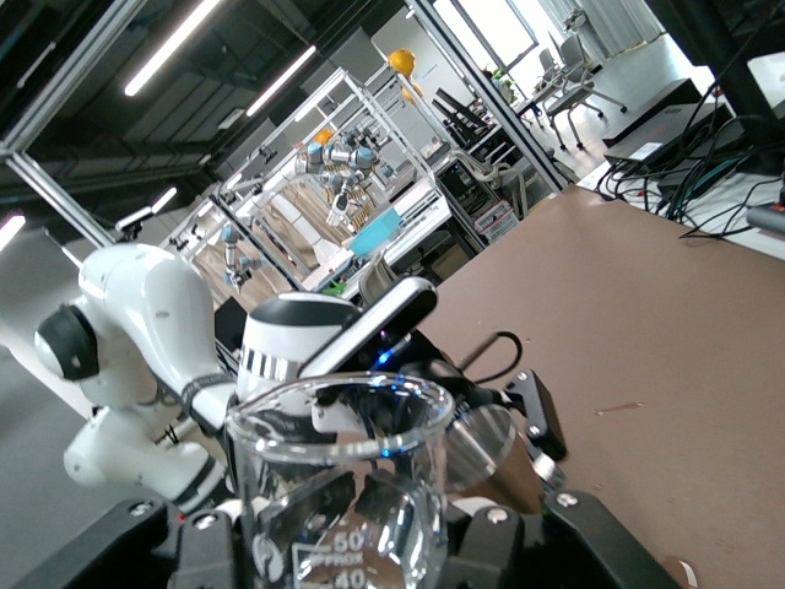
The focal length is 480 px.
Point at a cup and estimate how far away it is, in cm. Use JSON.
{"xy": [341, 469], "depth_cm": 9.6}
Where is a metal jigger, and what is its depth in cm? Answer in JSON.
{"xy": [488, 463], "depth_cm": 19.1}
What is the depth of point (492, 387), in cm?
80.0
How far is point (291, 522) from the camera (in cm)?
9.6
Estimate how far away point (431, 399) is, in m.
0.123
